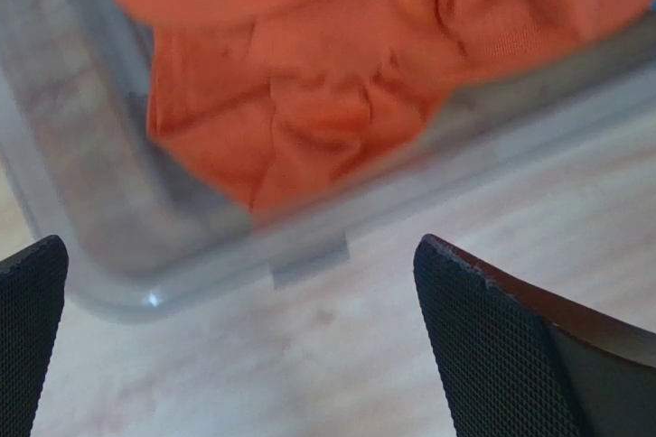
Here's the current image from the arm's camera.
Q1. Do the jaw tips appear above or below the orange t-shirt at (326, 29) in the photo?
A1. The jaw tips appear below the orange t-shirt at (326, 29) in the photo.

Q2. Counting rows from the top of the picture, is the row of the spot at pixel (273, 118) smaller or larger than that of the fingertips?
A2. The row number is smaller for the spot at pixel (273, 118).

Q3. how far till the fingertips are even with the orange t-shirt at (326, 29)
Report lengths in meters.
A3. 0.136 meters forward.

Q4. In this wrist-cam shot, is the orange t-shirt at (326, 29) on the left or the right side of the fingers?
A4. Right, as far as I can tell.

